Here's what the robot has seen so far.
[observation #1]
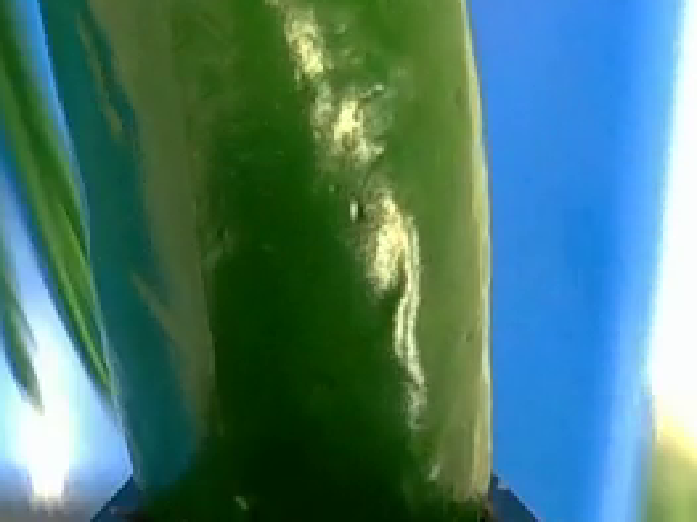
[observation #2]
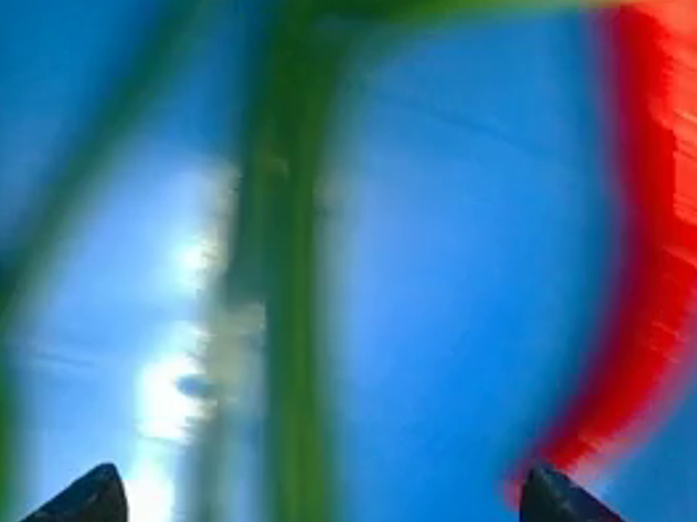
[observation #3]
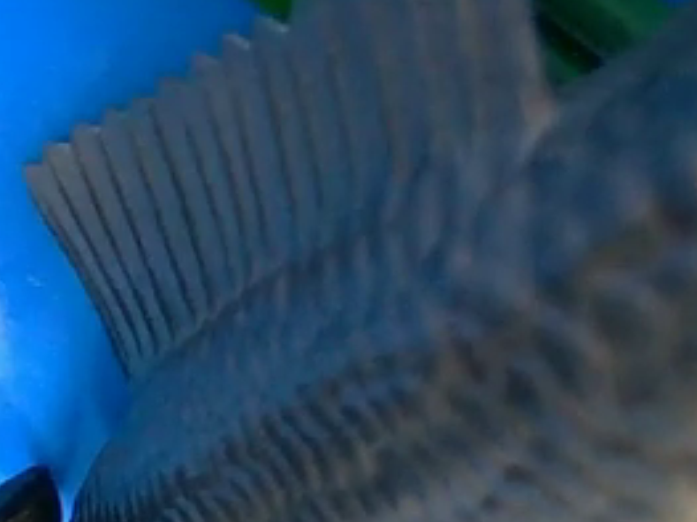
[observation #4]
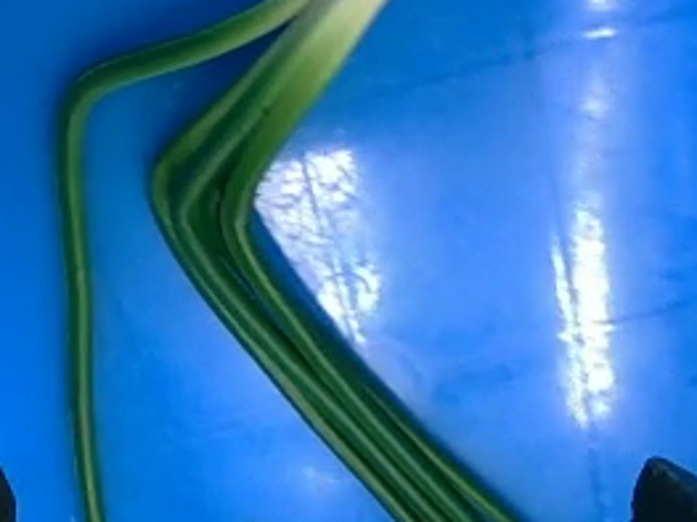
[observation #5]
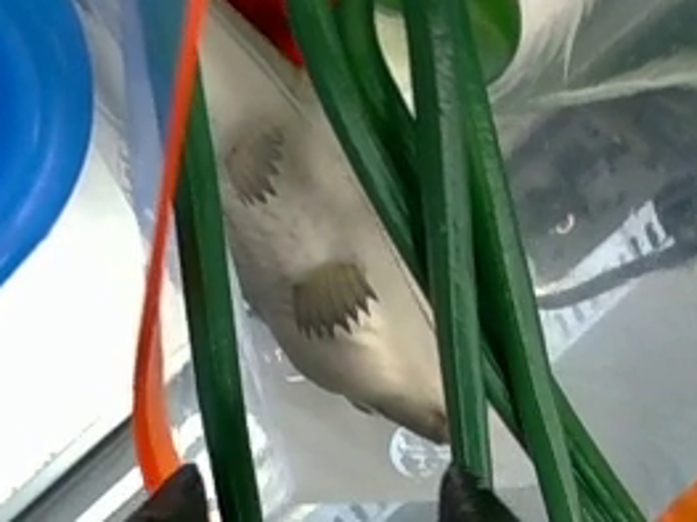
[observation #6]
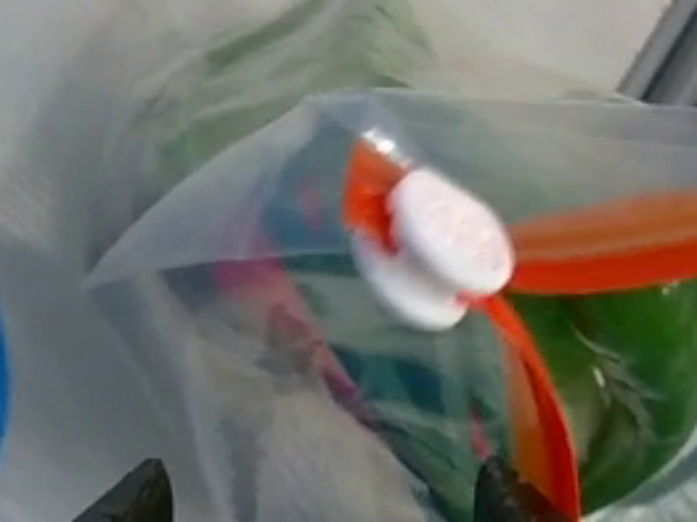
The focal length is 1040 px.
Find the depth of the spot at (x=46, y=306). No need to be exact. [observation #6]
301 millimetres.
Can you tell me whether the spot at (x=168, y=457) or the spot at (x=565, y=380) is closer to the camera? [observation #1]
The spot at (x=168, y=457).
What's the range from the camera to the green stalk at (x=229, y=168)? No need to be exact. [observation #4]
234 millimetres.
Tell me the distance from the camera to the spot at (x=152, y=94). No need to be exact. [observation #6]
316 millimetres.
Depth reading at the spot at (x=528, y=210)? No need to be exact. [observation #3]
65 millimetres.
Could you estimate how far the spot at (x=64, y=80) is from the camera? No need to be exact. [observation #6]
311 millimetres.
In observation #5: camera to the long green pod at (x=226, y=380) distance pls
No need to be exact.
136 millimetres.
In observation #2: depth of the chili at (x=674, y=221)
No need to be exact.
232 millimetres.
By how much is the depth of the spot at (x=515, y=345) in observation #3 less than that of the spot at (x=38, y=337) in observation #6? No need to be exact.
232 millimetres.
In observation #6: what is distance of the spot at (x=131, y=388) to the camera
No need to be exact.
312 millimetres.
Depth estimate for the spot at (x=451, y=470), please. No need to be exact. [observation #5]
139 millimetres.
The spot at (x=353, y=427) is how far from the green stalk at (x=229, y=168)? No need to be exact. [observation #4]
75 millimetres.
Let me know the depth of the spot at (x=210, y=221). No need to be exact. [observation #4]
239 millimetres.
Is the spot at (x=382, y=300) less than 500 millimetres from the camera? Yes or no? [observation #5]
Yes.
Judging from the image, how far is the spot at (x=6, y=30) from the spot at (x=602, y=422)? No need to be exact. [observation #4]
176 millimetres.
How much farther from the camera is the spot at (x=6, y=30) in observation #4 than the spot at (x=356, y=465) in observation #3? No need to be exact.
144 millimetres.
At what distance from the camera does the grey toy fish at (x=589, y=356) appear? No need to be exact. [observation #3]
63 millimetres.
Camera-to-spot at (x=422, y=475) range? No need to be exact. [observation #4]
270 millimetres.
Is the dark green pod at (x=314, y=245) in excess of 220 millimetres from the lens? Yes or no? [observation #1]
No.
